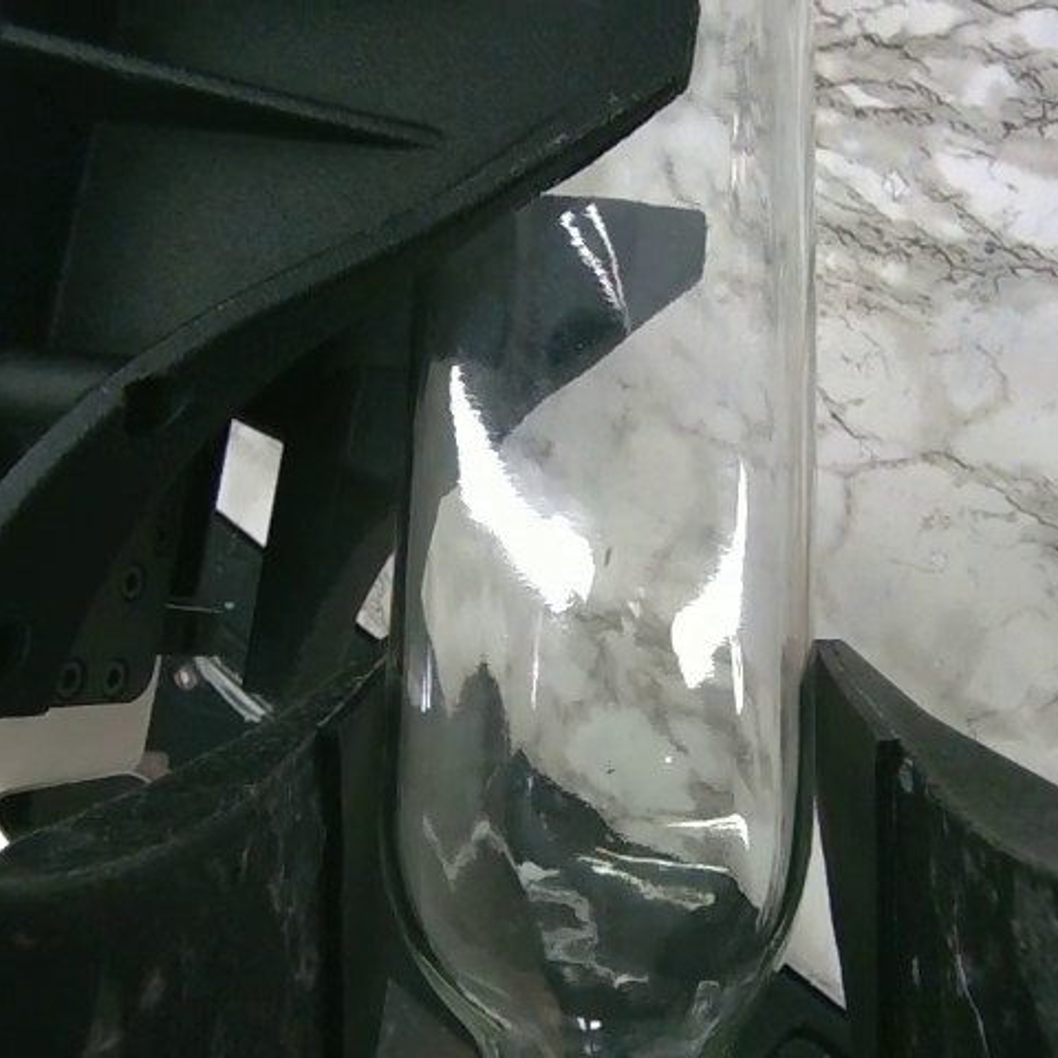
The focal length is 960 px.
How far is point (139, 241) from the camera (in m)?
0.118
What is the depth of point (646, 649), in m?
0.129
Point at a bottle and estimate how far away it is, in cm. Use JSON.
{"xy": [600, 805], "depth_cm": 12.5}
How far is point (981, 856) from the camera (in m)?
0.065
